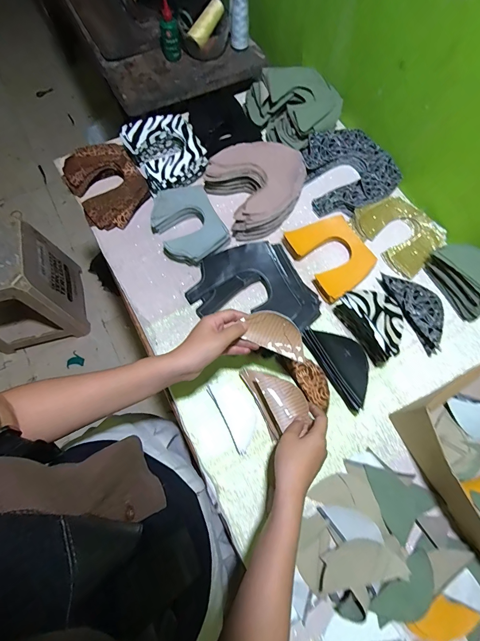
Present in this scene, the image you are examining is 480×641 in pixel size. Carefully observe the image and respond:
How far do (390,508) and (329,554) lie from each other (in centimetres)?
11.0

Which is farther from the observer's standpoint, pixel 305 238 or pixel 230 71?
pixel 230 71

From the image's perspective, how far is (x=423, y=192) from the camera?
0.630 m

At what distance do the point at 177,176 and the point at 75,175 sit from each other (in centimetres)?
20.9

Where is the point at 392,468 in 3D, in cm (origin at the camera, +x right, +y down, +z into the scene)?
(23.2, 22.4, 49.3)

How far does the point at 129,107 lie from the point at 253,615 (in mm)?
944

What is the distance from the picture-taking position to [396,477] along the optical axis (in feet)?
1.592

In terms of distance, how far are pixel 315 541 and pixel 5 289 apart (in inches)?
39.94

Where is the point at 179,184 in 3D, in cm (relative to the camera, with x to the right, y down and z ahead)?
(-12.0, -26.9, 64.3)

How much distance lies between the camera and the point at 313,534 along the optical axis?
0.460m

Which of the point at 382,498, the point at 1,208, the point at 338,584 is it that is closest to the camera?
the point at 338,584

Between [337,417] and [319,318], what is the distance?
0.174 metres

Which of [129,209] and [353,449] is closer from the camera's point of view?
[353,449]

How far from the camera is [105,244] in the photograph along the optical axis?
637 millimetres

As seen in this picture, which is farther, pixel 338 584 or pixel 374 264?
pixel 374 264

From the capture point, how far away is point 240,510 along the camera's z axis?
0.478 m

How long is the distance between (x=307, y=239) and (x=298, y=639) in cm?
60.4

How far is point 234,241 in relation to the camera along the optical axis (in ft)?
2.099

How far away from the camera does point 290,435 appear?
0.421 meters

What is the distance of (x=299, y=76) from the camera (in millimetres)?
677

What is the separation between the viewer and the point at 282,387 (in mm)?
494

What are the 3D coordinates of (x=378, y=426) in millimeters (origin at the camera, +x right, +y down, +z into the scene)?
(222, 170, 520)

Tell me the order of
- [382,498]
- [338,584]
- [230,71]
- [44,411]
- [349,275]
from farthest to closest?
1. [230,71]
2. [349,275]
3. [382,498]
4. [338,584]
5. [44,411]
